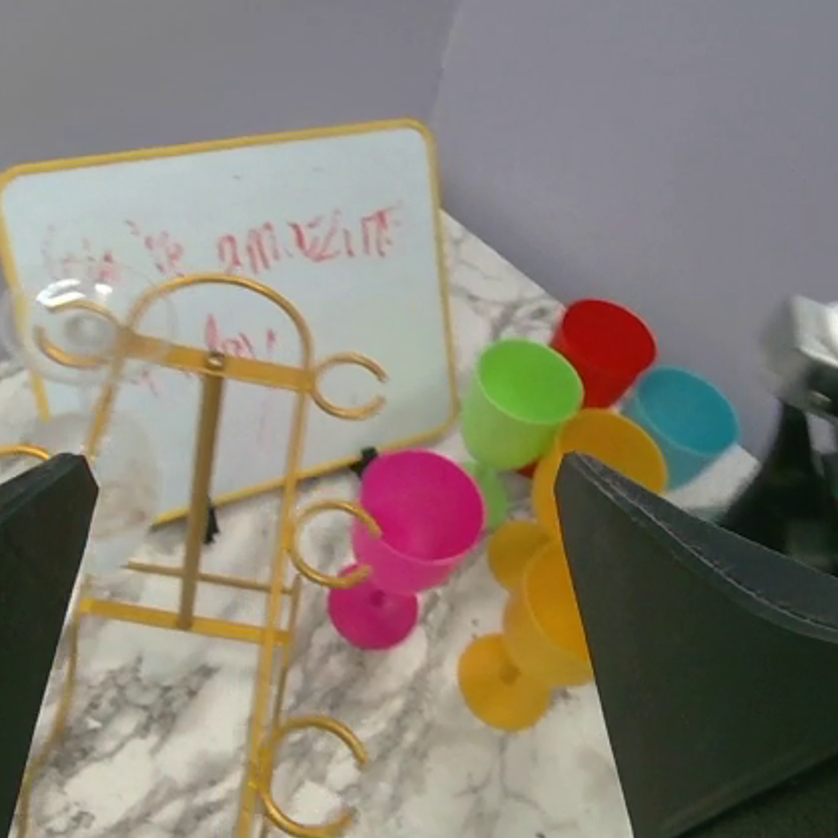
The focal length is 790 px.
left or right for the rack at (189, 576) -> Left.
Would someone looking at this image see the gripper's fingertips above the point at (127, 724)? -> Yes.
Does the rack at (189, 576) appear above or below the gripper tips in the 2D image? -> Below.
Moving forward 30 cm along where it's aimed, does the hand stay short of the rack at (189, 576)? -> No.
